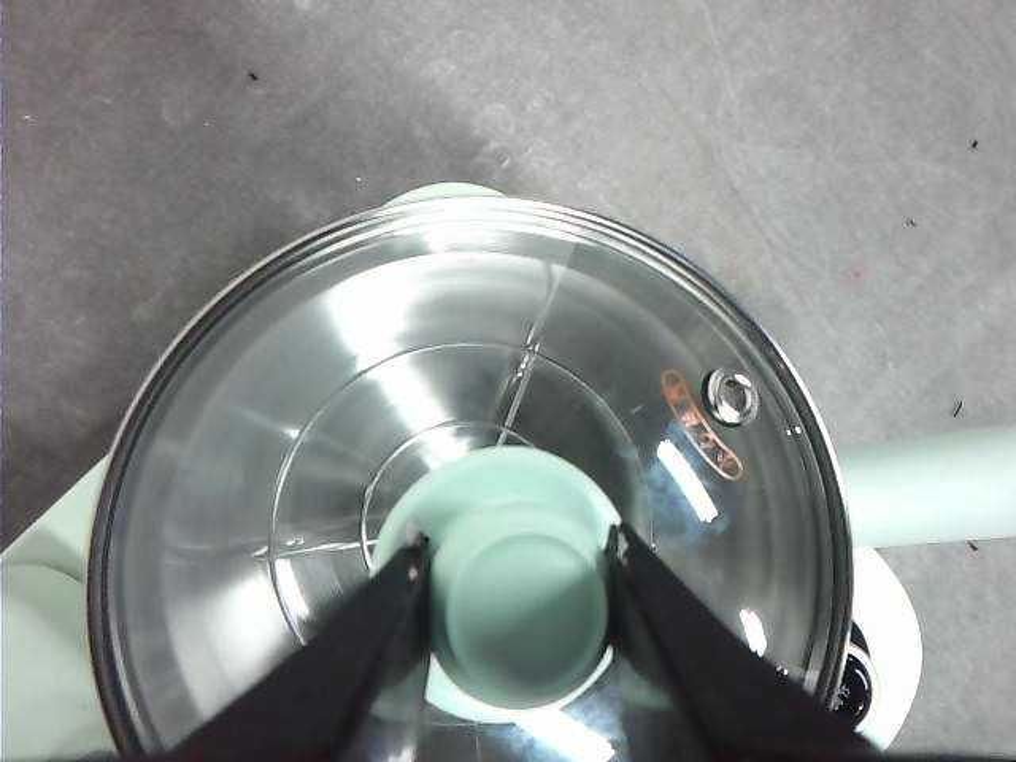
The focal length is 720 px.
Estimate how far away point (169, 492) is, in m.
0.152
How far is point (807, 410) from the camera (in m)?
0.162
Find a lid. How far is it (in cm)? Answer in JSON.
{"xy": [415, 337], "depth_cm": 17.5}
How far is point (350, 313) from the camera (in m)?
0.164
